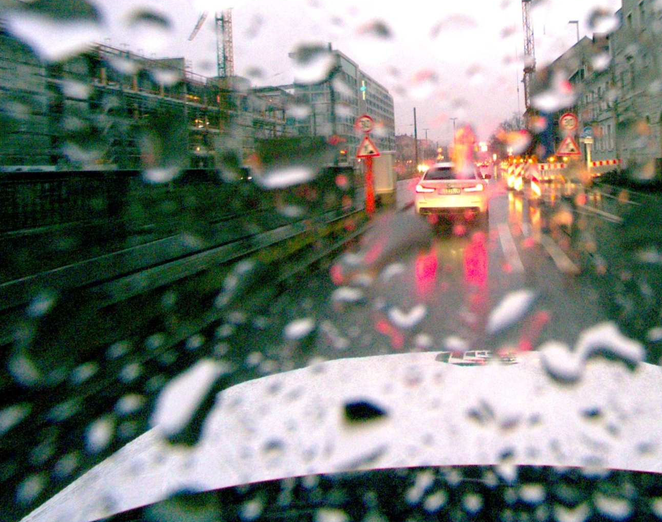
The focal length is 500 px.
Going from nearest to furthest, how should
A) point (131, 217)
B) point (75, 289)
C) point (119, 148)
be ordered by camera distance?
point (75, 289), point (131, 217), point (119, 148)

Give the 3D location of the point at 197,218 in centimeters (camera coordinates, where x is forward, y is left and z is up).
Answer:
(600, 136, 49)

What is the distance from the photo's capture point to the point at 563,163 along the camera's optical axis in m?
26.6

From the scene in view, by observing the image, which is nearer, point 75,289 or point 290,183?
point 75,289

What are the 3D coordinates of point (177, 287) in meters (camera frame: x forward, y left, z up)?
(5.29, 1.32, -0.19)

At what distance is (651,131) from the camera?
83.9 ft

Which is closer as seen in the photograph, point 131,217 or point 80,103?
point 131,217

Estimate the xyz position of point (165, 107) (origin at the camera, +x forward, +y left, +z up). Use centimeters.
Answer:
(8257, 2415, 2353)

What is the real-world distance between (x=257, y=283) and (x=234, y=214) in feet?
2.96

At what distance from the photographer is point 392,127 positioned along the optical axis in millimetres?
15581

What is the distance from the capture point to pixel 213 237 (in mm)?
6232

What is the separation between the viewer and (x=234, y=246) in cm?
680

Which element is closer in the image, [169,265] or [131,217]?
[131,217]

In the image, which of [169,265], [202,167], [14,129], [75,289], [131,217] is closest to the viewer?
[75,289]

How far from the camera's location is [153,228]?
530cm

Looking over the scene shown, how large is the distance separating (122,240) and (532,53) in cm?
1362

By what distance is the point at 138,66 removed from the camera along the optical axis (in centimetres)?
7192

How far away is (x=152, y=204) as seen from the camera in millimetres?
5260

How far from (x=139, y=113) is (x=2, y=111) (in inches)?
1075

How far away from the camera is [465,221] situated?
10872 millimetres

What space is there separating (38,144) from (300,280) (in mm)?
61036

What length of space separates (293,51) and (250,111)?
21.4 metres

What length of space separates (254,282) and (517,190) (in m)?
12.0
